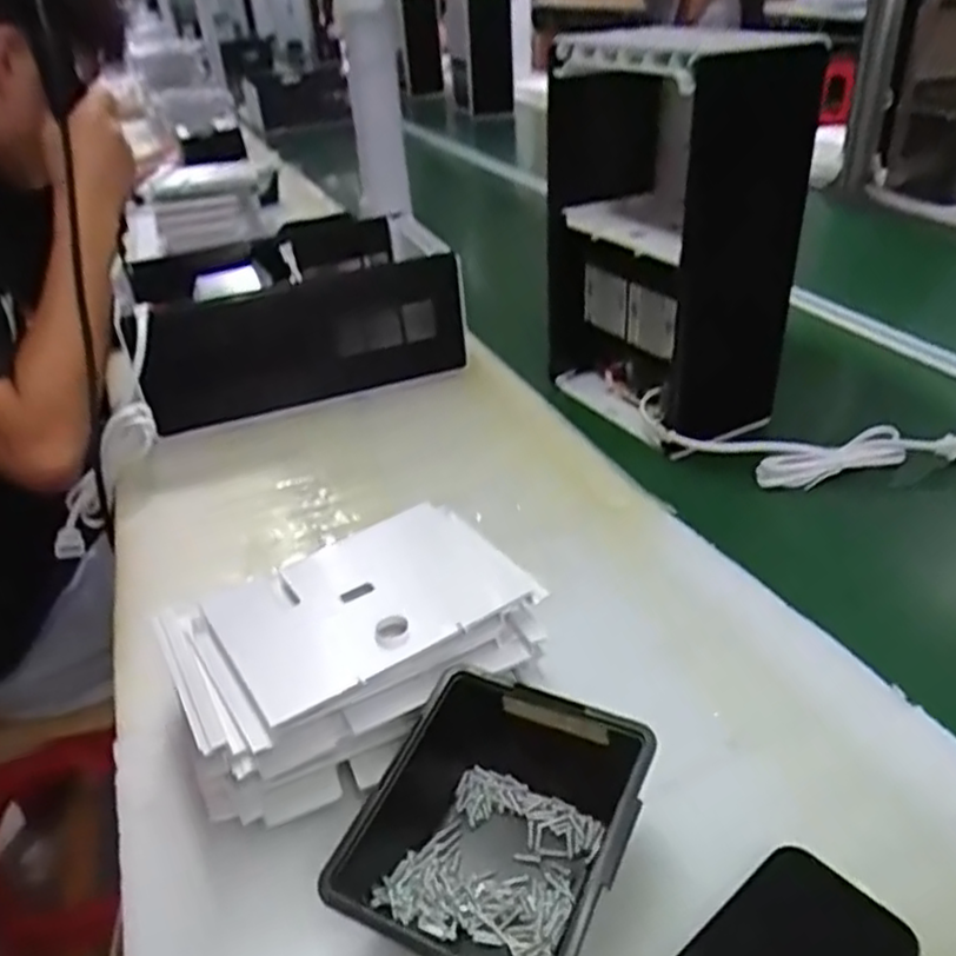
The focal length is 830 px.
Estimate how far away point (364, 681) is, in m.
0.460
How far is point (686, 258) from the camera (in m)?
0.736
